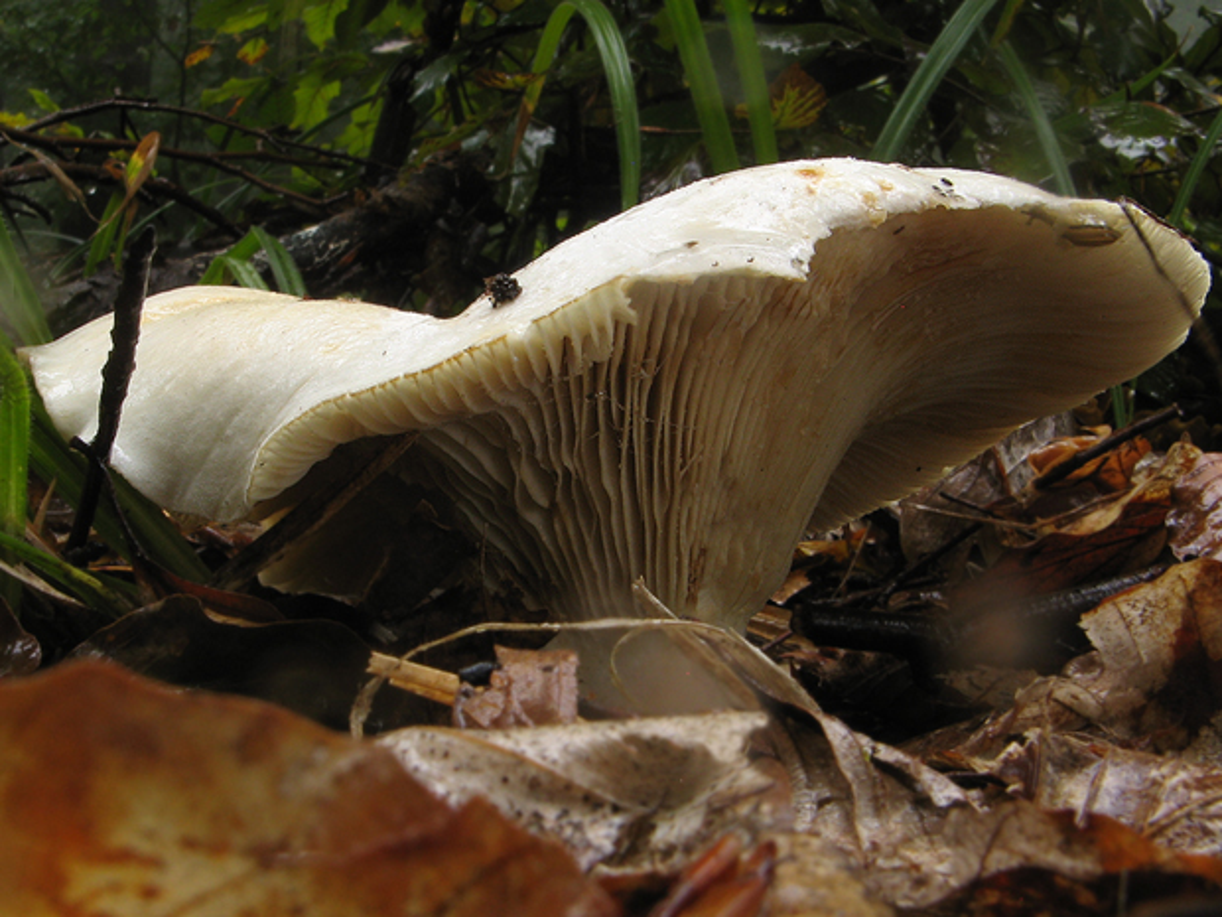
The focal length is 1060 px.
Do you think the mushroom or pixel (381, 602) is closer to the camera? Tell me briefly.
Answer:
Looks like the mushroom.
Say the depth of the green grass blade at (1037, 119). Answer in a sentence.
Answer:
I'd say 18.9 centimetres.
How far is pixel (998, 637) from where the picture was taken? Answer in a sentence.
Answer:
That's 14.4 centimetres.
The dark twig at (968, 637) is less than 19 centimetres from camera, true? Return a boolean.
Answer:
True
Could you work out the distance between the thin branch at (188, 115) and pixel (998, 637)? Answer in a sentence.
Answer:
The distance is about 21.2 centimetres.
